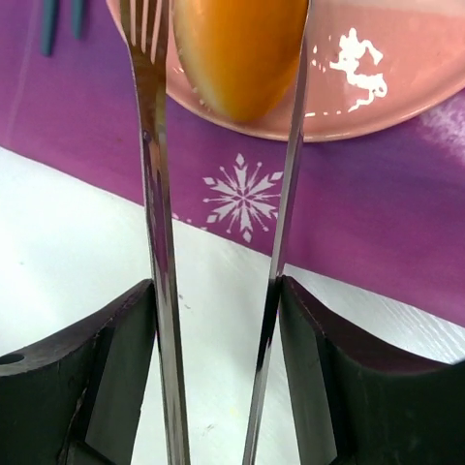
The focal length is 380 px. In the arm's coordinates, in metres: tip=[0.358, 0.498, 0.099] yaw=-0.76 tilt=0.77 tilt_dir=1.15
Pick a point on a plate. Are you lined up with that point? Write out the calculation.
Plate: at (387, 58)
Where the gripper would land if lowered straight down: (257, 253)
Gap right in the picture: about 0.061 m
Gap up in the picture: about 0.090 m
Picture right, in the arm's axes = (cos(yaw), sin(yaw)) = (cos(-0.76), sin(-0.76)) = (0.725, -0.689)
Picture up, in the arm's axes = (-sin(yaw), cos(yaw)) = (0.689, 0.725)
Move = gap right * picture right + gap up * picture up = 0.061 * (0.725, -0.689) + 0.090 * (0.689, 0.725) = (0.106, 0.023) m
Goal = tip + move = (0.358, 0.498) + (0.106, 0.023) = (0.464, 0.521) m
Distance to move = sqrt(0.106^2 + 0.023^2) = 0.108 m
Lined up (within 0.02 m)? 0.108 >= 0.02, so no
